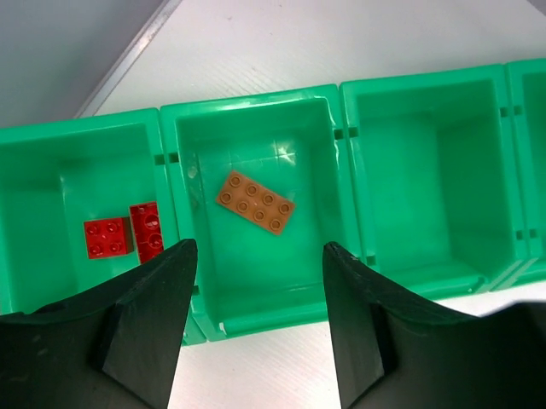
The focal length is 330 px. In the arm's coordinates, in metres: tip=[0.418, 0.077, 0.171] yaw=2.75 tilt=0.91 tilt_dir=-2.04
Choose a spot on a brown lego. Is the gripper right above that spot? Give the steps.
Brown lego: pixel (241, 195)
Going straight down, the gripper lands at: (245, 232)
Offset right in the image ≈ -0.004 m
Offset up in the image ≈ 0.032 m
Image right, in the arm's axes = (cos(yaw), sin(yaw)) = (cos(2.75), sin(2.75)) = (-0.924, 0.382)
Image up, in the arm's axes = (-sin(yaw), cos(yaw)) = (-0.382, -0.924)
Move = offset right * image right + offset up * image up = -0.004 * (-0.924, 0.382) + 0.032 * (-0.382, -0.924) = (-0.009, -0.031) m
Goal = tip + move = (0.418, 0.077) + (-0.009, -0.031) = (0.409, 0.046) m
Length of the move = sqrt((-0.009)^2 + (-0.031)^2) = 0.032 m
Lined up (within 0.02 m)? 0.032 >= 0.02, so no
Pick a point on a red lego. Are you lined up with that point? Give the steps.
Red lego: pixel (108, 239)
Going straight down, the gripper lands at: (245, 232)
Offset right in the image ≈ -0.112 m
Offset up in the image ≈ -0.005 m
Image right, in the arm's axes = (cos(yaw), sin(yaw)) = (cos(2.75), sin(2.75)) = (-0.924, 0.382)
Image up, in the arm's axes = (-sin(yaw), cos(yaw)) = (-0.382, -0.924)
Move = offset right * image right + offset up * image up = -0.112 * (-0.924, 0.382) + (-0.005) * (-0.382, -0.924) = (0.105, -0.038) m
Goal = tip + move = (0.418, 0.077) + (0.105, -0.038) = (0.523, 0.039) m
Length of the move = sqrt(0.105^2 + (-0.038)^2) = 0.112 m
Lined up (within 0.02 m)? 0.112 >= 0.02, so no
